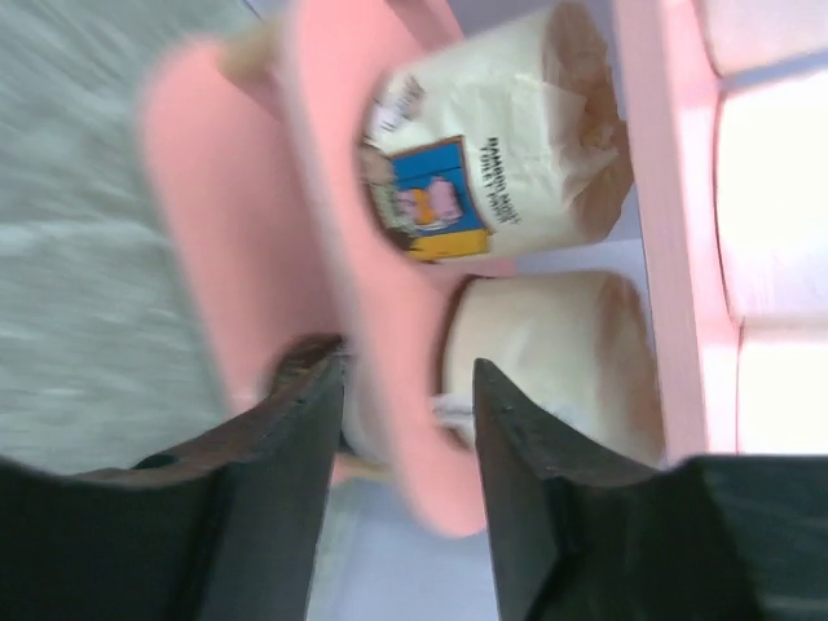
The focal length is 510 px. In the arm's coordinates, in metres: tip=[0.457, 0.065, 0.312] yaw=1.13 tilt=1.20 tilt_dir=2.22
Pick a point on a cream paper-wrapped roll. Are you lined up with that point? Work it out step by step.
Cream paper-wrapped roll: at (496, 148)
Going straight down, the gripper lands at: (80, 363)
Error right in the image ≈ 0.077 m
Error up in the image ≈ 0.098 m
Image right, in the arm's axes = (cos(yaw), sin(yaw)) = (cos(1.13), sin(1.13)) = (0.427, 0.904)
Image up, in the arm's axes = (-sin(yaw), cos(yaw)) = (-0.904, 0.427)
Move = error right * image right + error up * image up = 0.077 * (0.427, 0.904) + 0.098 * (-0.904, 0.427) = (-0.056, 0.111) m
Goal = tip + move = (0.457, 0.065) + (-0.056, 0.111) = (0.401, 0.176) m
Distance to move = sqrt((-0.056)^2 + 0.111^2) = 0.124 m
Lined up (within 0.02 m)? 0.124 >= 0.02, so no
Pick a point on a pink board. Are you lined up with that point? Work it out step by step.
Pink board: at (343, 44)
Going straight down, the gripper lands at: (80, 363)
Error right in the image ≈ 0.060 m
Error up in the image ≈ 0.175 m
Image right, in the arm's axes = (cos(yaw), sin(yaw)) = (cos(1.13), sin(1.13)) = (0.427, 0.904)
Image up, in the arm's axes = (-sin(yaw), cos(yaw)) = (-0.904, 0.427)
Move = error right * image right + error up * image up = 0.060 * (0.427, 0.904) + 0.175 * (-0.904, 0.427) = (-0.133, 0.129) m
Goal = tip + move = (0.457, 0.065) + (-0.133, 0.129) = (0.324, 0.194) m
Distance to move = sqrt((-0.133)^2 + 0.129^2) = 0.185 m
Lined up (within 0.02 m)? 0.185 >= 0.02, so no
